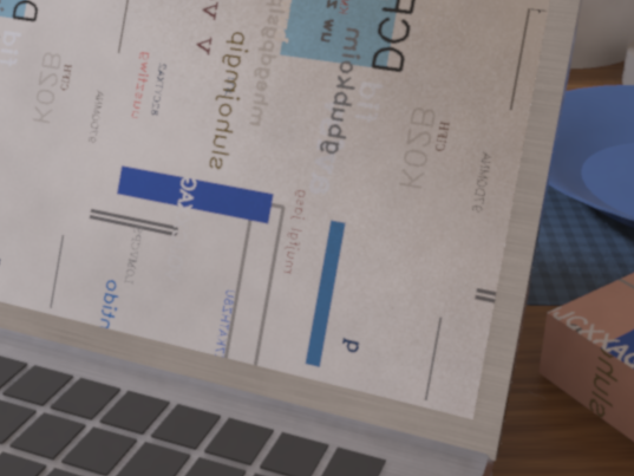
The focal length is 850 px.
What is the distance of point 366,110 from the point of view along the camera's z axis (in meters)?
0.28

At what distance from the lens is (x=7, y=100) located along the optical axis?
0.33m

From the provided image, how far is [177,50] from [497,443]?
0.17m

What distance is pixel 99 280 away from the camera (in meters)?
0.32

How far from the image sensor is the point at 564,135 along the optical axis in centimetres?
48.5

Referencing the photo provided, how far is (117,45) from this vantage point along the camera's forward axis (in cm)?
31.3

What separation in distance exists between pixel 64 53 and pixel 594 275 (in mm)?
239

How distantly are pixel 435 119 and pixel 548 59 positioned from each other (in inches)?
1.57

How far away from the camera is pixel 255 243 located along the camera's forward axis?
293 millimetres

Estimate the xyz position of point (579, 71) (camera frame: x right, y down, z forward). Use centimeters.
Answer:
(19.6, -12.5, 62.4)

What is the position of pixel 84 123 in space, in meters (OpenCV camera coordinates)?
(-0.084, -0.042, 0.317)

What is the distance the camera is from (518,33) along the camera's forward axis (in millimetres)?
262

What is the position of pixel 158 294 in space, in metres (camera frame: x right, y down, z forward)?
(-0.055, 0.020, 0.306)

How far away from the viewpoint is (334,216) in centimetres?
28.3

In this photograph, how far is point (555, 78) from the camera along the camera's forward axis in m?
0.26
